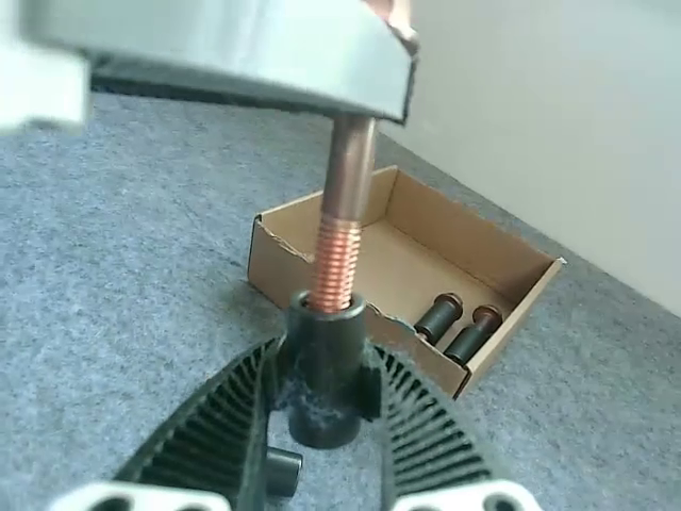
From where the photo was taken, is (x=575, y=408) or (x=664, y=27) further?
(x=664, y=27)

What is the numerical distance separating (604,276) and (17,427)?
17.33 inches

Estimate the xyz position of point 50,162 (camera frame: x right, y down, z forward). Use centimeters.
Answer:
(-22.9, -7.1, 36.5)

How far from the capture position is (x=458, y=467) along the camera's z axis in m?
0.082

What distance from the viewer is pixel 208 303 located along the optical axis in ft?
0.939

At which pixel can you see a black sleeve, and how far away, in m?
(325,367), 0.104 m

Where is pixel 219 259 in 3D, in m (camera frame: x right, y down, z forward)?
(-0.089, 0.002, 0.323)

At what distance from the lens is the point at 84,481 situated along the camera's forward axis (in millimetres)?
191

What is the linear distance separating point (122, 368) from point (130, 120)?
299 mm

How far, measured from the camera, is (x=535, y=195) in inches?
18.61

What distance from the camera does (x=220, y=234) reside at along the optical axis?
0.344 metres

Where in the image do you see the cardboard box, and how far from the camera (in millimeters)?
(279, 254), 277 millimeters

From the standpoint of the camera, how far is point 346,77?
7.0 cm

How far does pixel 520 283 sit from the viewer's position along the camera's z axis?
0.354 metres

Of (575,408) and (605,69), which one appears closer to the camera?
(575,408)

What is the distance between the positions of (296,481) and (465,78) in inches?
16.78

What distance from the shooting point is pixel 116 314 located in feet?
0.864

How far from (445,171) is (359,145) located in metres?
0.464

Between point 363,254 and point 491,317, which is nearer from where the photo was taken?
point 491,317
